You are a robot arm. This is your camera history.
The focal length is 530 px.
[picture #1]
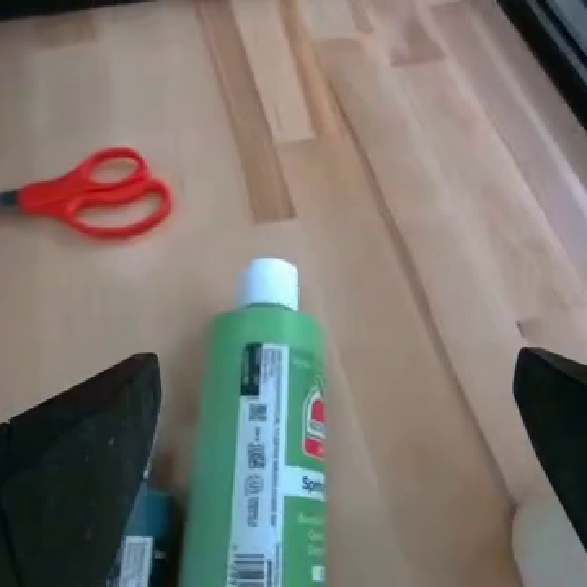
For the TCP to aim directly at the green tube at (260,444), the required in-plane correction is 2.6 cm left and 5.7 cm down.
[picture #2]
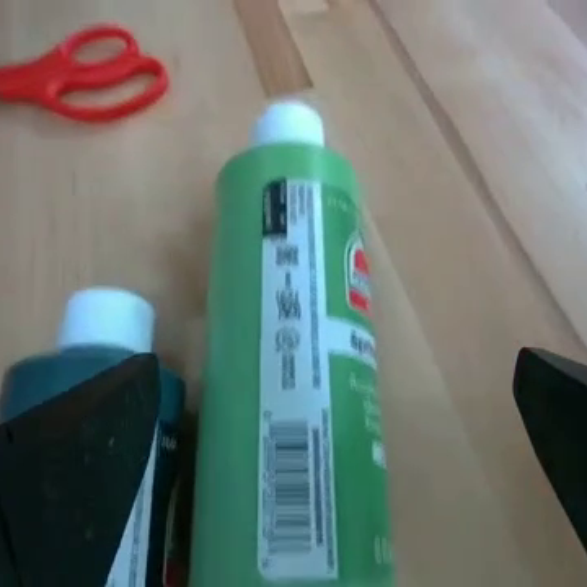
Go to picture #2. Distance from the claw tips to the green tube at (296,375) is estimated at 2.7 cm.
